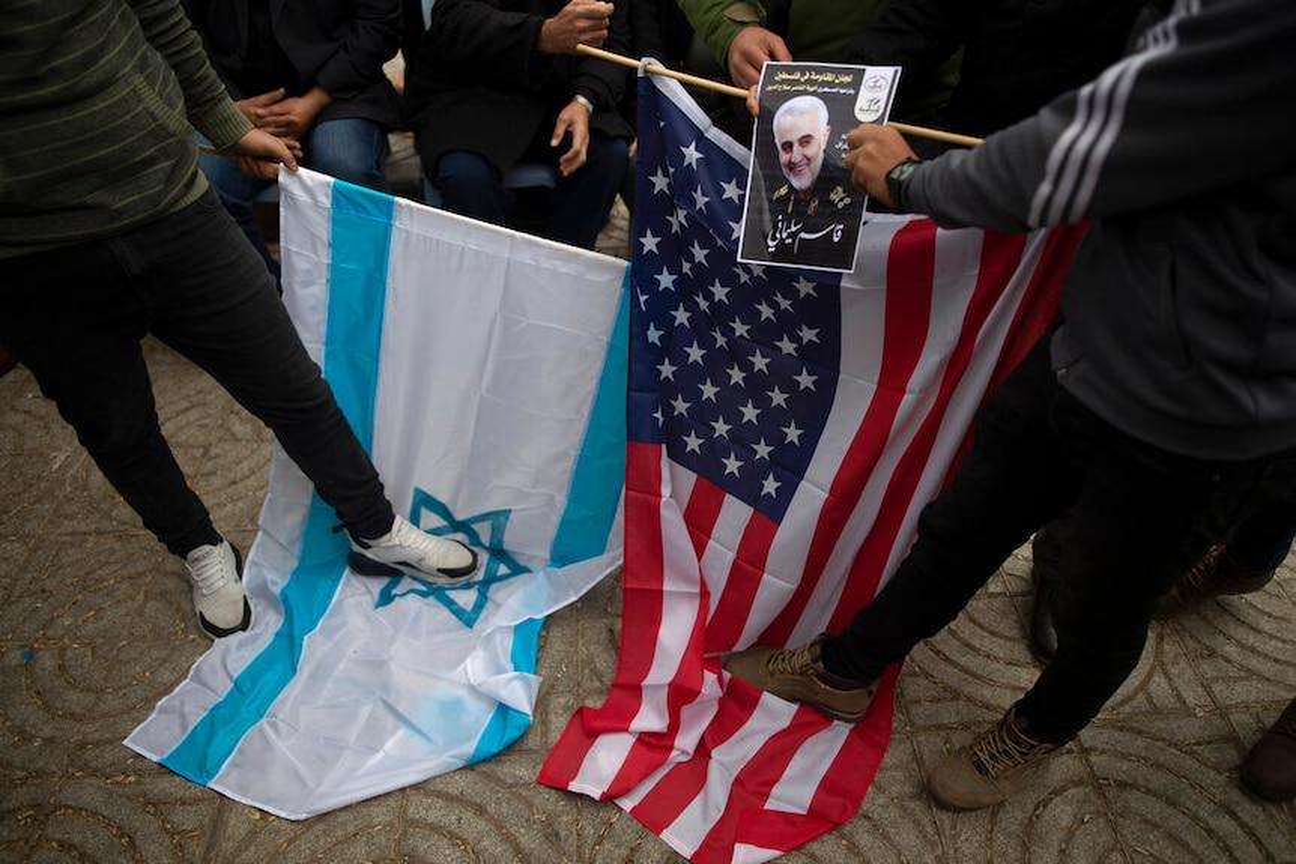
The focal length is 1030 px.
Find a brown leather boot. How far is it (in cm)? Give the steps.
Position in the image: (803, 678)
Opposite edges: (731, 654), (871, 702)
Span in pixels = √((871 − 731)² + (702 − 654)²) = 148 px
Actual span ≈ 27.9 cm
Depth = focal length × actual span ÷ span in pixels = 1030 × 27.9 ÷ 148 = 194.2 cm
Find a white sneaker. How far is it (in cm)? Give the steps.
Position in the image: (414, 555)
Opposite edges: (352, 549), (477, 562)
Span in pixels = √((477 − 352)² + (562 − 549)²) = 126 px
Actual span ≈ 26.1 cm
Depth = focal length × actual span ÷ span in pixels = 1030 × 26.1 ÷ 126 = 213.4 cm
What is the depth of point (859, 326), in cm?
169.5
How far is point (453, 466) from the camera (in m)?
2.155
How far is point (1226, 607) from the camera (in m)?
2.227
